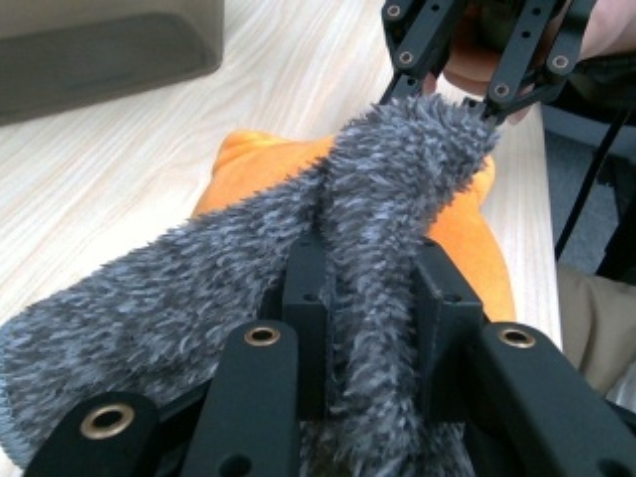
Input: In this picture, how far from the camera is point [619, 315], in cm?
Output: About 35.2 centimeters.
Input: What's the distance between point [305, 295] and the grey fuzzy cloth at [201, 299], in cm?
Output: About 2.8 centimeters.
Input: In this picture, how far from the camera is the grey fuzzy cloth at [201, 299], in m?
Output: About 0.094 meters.
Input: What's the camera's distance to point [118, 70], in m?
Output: About 0.309 meters.
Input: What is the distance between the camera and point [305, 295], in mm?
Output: About 78 millimeters.
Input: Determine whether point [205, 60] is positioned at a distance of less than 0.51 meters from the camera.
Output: Yes.
